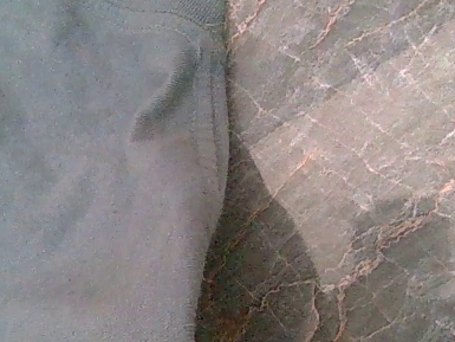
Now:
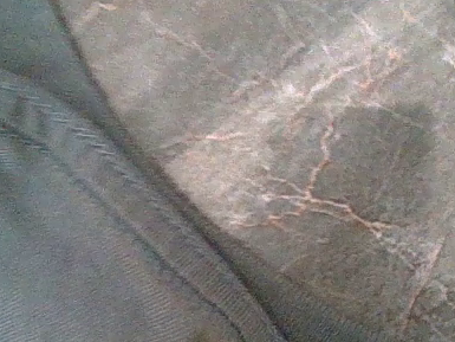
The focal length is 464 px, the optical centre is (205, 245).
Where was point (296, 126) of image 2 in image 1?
out of view
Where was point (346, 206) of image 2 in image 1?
out of view
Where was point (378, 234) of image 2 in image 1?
out of view
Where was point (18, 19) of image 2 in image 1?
out of view
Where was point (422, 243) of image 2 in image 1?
out of view
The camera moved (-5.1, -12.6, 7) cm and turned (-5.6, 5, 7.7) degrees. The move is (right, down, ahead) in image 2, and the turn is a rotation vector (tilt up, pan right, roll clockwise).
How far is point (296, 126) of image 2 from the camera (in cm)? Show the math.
In image 1: out of view, so can't triangulate
Depth ≈ 8.3 cm
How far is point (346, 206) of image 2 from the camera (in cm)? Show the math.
In image 1: out of view, so can't triangulate
Depth ≈ 8.3 cm
